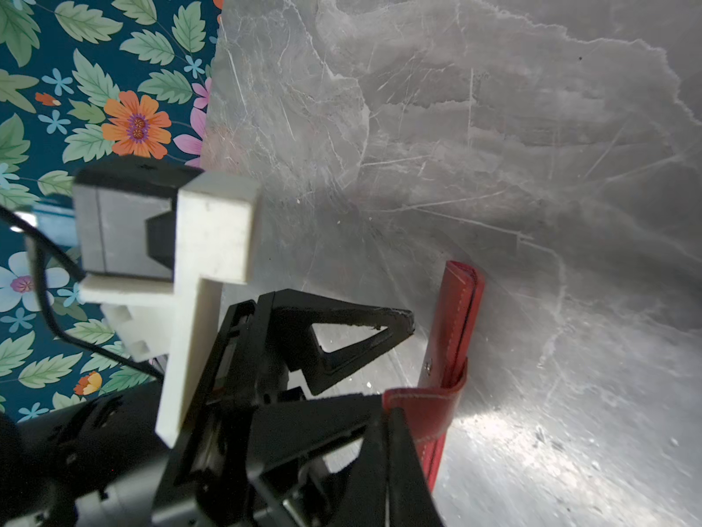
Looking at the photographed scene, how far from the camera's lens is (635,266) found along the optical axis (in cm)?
13.3

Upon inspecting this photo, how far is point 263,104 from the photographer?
1.286 ft

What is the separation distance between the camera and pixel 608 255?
0.141 meters

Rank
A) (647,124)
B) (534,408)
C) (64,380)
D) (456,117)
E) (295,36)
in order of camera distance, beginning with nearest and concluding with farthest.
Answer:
(647,124) → (534,408) → (456,117) → (295,36) → (64,380)

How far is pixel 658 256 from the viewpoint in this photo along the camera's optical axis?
12.7 cm

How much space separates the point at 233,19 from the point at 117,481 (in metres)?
0.564

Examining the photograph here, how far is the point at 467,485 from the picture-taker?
0.625 ft

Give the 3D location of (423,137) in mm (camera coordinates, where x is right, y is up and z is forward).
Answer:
(56, 90, 220)

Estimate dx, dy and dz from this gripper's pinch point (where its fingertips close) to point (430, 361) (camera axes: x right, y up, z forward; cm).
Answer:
(4.0, -0.8, 8.6)

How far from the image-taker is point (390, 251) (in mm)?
239

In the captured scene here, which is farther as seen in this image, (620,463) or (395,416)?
(620,463)

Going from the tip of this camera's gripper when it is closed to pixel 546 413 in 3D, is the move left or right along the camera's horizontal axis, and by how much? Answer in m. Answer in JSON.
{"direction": "right", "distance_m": 0.101}

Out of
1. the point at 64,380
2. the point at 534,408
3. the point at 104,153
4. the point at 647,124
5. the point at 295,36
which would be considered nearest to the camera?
the point at 647,124

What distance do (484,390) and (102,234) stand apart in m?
0.200

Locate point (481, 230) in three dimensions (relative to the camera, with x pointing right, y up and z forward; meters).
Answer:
(0.087, 0.020, 0.187)

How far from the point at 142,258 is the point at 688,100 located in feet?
0.761

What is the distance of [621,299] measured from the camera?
13.7cm

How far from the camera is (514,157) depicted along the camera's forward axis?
17.4 cm

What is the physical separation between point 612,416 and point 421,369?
0.105 meters

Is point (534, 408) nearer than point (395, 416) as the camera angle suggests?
No

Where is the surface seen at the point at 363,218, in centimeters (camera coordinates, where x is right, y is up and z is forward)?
(1.3, 3.7, 26.0)

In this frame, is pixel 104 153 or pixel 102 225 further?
pixel 104 153

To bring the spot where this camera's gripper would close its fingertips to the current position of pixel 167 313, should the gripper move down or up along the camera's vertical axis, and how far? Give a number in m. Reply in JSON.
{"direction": "up", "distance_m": 0.034}

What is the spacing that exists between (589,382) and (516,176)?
0.377 feet

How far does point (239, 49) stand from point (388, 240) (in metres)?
0.403

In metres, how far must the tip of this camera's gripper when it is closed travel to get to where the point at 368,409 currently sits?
0.016

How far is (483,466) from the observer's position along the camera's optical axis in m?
0.182
